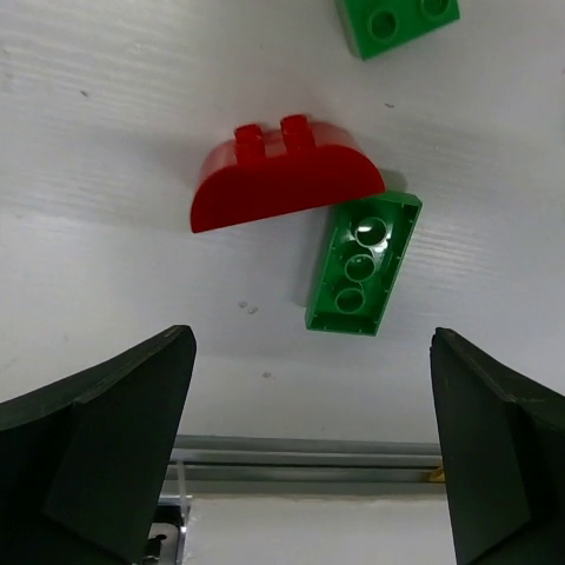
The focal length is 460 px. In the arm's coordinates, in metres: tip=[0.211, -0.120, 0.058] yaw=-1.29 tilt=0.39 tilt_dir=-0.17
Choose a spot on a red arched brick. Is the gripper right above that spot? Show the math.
Red arched brick: pixel (284, 179)
Where the gripper would land: (286, 264)
Offset right in the picture ≈ -0.002 m
Offset up in the picture ≈ 0.046 m
Picture right, in the arm's axes = (cos(yaw), sin(yaw)) = (cos(-1.29), sin(-1.29)) = (0.277, -0.961)
Picture up, in the arm's axes = (-sin(yaw), cos(yaw)) = (0.961, 0.277)
Move = offset right × picture right + offset up × picture up = -0.002 × (0.277, -0.961) + 0.046 × (0.961, 0.277) = (0.044, 0.015) m
New position = tip + move = (0.211, -0.120) + (0.044, 0.015) = (0.255, -0.105) m
Length of the move = √(0.044² + 0.015²) = 0.046 m
Lined up (within 0.02 m)? 0.046 ≥ 0.02, so no
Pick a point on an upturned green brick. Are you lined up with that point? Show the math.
Upturned green brick: pixel (364, 261)
Where the gripper would land: (286, 264)
Offset right in the picture ≈ 0.030 m
Offset up in the picture ≈ 0.004 m
Picture right, in the arm's axes = (cos(yaw), sin(yaw)) = (cos(-1.29), sin(-1.29)) = (0.277, -0.961)
Picture up, in the arm's axes = (-sin(yaw), cos(yaw)) = (0.961, 0.277)
Move = offset right × picture right + offset up × picture up = 0.030 × (0.277, -0.961) + 0.004 × (0.961, 0.277) = (0.012, -0.028) m
New position = tip + move = (0.211, -0.120) + (0.012, -0.028) = (0.223, -0.148) m
Length of the move = √(0.012² + (-0.028)²) = 0.030 m
Lined up (within 0.02 m)? 0.030 ≥ 0.02, so no
